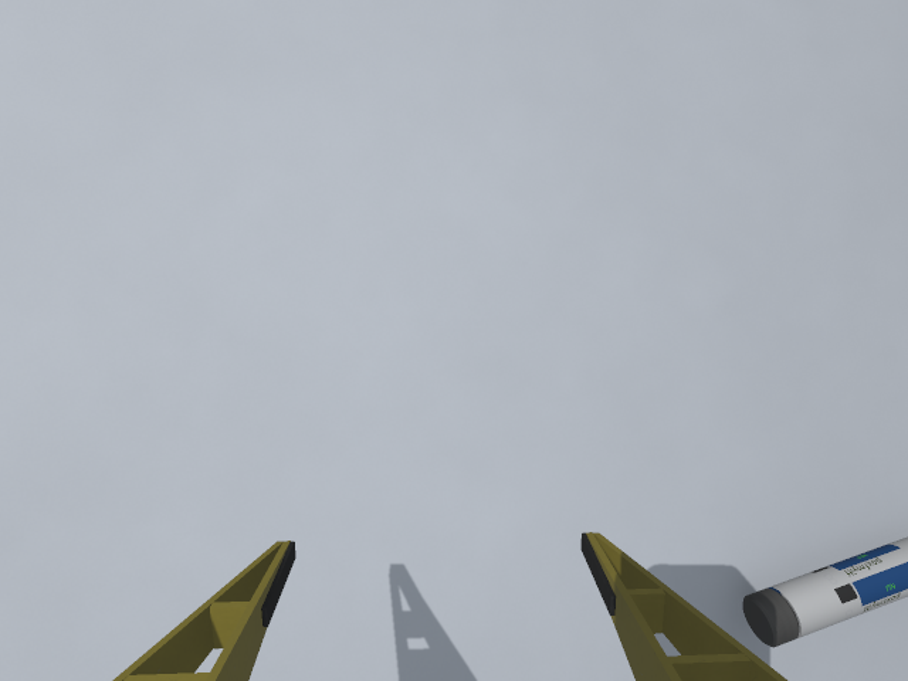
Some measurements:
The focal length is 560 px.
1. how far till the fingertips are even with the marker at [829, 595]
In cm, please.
around 4.1 cm
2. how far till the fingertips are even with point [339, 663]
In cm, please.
around 3.6 cm
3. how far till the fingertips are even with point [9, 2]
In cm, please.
around 8.5 cm
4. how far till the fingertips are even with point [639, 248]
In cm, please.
around 8.3 cm
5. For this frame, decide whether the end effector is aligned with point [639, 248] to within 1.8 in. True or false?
false
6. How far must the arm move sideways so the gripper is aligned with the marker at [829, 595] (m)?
right: 0.128 m
